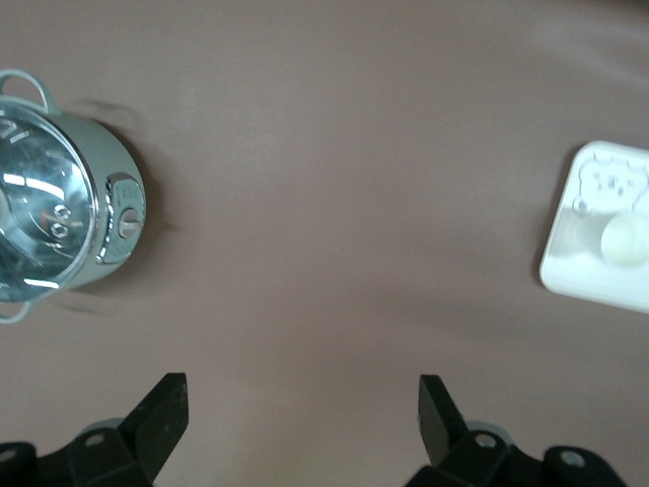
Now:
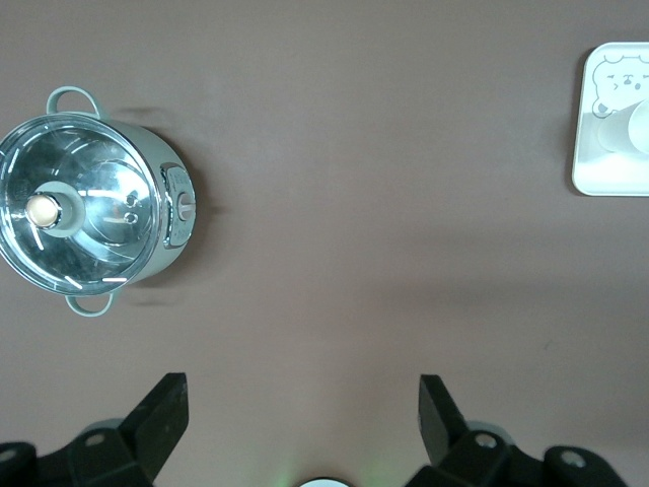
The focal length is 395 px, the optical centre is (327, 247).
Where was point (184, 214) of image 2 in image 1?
[125, 232]
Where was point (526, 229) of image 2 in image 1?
[484, 311]
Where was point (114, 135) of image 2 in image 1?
[56, 133]
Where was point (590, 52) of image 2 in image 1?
[581, 146]
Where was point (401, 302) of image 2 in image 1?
[342, 359]
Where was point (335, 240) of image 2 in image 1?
[286, 283]
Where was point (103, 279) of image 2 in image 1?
[26, 281]
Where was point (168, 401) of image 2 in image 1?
on the gripper
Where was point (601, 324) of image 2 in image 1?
[540, 418]
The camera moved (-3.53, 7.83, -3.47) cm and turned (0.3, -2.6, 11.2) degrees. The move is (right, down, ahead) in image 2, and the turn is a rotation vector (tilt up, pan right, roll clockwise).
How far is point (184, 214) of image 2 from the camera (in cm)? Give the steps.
Match in image 1: (125, 232)
Lens distortion: small
Without the rotation = (125, 232) rotated by (-0.3, 2.6, -11.2) degrees = (148, 271)
Disparity in y = 271 - 214 = 57 px
Pixels from centre = 271 - 247 = 24 px
Depth = (focal length * move down - pixels from centre * move ahead) / disparity = (395 * 7.83 - 24 * (-3.47)) / 57 = (3092.85 - (-83.28)) / 57 = 3176.13 / 57 = 55.7 cm
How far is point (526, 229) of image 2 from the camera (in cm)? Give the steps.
Match in image 1: (484, 311)
Lens distortion: small
Without the rotation = (484, 311) rotated by (-0.3, 2.6, -11.2) degrees = (515, 280)
Disparity in y = 280 - 229 = 51 px
Pixels from centre = 280 - 247 = 33 px
Depth = (focal length * move down - pixels from centre * move ahead) / disparity = (395 * 7.83 - 33 * (-3.47)) / 51 = (3092.85 - (-114.51)) / 51 = 3207.36 / 51 = 62.9 cm
